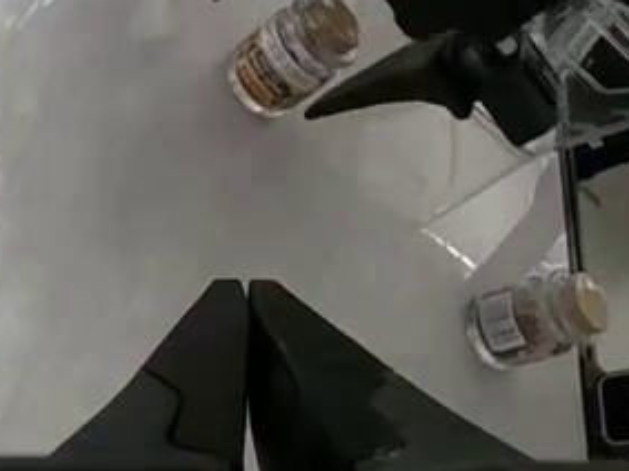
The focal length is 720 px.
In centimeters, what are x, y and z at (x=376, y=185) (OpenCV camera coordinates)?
(3.2, -2.7, 39.7)

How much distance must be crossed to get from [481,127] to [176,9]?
0.250 m

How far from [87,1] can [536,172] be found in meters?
0.356

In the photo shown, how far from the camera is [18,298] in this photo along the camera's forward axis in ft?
0.746

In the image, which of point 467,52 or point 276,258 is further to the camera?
point 276,258

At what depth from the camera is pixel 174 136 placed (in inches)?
11.96

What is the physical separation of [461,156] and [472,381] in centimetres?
14.9

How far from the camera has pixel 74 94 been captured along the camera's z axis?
273 mm

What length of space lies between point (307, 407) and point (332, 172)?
1.008 ft

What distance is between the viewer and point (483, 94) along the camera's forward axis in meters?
0.299

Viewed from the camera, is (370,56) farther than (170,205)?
Yes

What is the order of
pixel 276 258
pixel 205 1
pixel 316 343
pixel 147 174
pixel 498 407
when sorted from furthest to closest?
pixel 498 407 → pixel 205 1 → pixel 276 258 → pixel 147 174 → pixel 316 343

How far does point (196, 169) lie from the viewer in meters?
0.306

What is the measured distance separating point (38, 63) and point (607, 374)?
0.370m

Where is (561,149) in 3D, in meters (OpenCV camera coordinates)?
(0.183, -0.066, 0.584)

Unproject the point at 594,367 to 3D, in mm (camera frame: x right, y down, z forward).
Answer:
(166, 79, 478)

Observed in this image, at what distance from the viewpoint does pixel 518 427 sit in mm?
408

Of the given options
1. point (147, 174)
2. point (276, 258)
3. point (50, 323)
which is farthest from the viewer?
point (276, 258)

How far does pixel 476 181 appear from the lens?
1.563ft

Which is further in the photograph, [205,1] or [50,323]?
[205,1]

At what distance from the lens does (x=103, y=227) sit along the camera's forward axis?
26.1 centimetres

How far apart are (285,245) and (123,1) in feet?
0.436

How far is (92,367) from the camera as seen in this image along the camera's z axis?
239 mm
